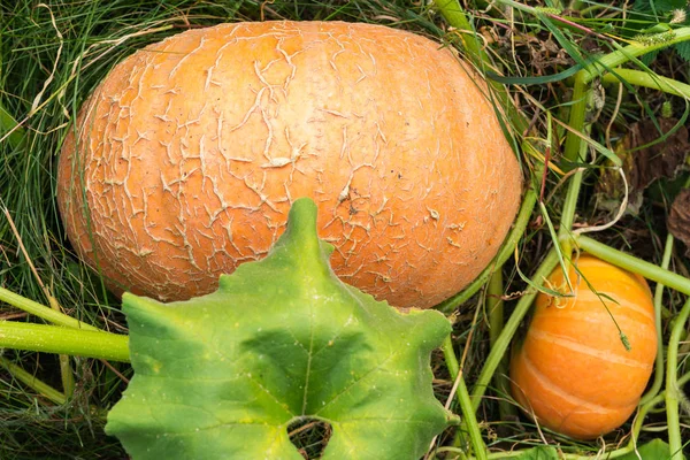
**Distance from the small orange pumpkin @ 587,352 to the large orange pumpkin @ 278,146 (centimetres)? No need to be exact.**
38 centimeters

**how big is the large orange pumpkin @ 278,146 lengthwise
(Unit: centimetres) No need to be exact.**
38 centimeters

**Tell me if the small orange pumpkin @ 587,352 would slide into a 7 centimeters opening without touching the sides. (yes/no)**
no

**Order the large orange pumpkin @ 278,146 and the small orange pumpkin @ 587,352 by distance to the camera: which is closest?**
the large orange pumpkin

